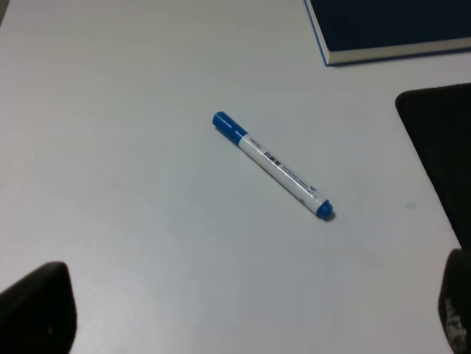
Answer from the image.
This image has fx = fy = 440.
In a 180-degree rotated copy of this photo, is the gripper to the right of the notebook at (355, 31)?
Yes.
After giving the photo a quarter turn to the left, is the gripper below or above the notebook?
Below.
